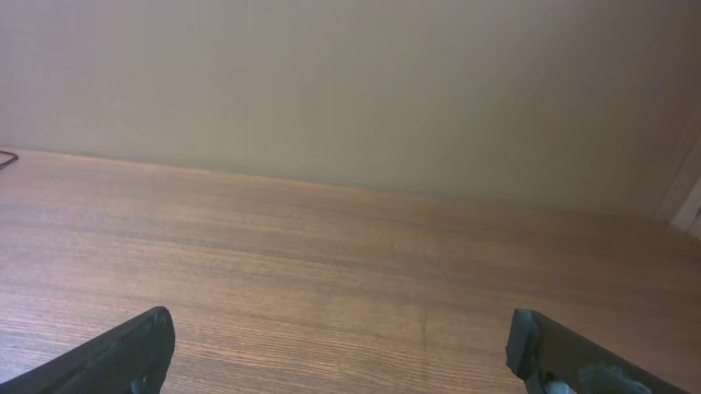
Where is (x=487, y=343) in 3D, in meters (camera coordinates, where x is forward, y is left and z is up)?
(0.334, -0.133, -0.139)

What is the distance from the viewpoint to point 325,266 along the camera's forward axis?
16.50 inches

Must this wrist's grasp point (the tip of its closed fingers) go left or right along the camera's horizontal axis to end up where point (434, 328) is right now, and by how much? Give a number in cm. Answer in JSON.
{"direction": "right", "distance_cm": 8.5}

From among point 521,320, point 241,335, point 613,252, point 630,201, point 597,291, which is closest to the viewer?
point 521,320

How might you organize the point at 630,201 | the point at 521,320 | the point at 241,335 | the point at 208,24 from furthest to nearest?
the point at 630,201, the point at 208,24, the point at 241,335, the point at 521,320

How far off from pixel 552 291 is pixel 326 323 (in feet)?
0.889

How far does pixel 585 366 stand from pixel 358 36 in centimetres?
55.1

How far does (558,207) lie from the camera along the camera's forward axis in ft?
2.059

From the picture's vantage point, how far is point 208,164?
654 millimetres

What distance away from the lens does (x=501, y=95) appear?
0.559 m

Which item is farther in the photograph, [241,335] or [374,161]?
[374,161]

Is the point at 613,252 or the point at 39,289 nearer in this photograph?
the point at 39,289

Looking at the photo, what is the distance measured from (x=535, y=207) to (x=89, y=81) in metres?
0.807

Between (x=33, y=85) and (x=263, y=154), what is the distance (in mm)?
420

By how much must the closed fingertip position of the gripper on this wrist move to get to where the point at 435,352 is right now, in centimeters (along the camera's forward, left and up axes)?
(22.3, -8.0, -10.6)

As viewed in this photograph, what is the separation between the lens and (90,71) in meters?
0.601

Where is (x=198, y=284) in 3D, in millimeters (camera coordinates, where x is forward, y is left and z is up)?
(372, 156, -93)

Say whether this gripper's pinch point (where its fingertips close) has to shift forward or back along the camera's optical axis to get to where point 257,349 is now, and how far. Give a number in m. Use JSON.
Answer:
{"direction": "forward", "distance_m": 0.210}

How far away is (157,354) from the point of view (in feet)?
0.281

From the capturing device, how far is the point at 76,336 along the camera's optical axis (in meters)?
0.300

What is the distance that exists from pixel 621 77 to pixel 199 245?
2.130 ft

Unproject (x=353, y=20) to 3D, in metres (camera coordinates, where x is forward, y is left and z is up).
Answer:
(0.534, -0.009, 0.266)

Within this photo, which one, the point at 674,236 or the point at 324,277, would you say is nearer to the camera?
the point at 324,277

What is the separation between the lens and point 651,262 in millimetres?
491

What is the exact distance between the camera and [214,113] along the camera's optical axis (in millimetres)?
612

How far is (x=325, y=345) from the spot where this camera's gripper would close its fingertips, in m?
0.243
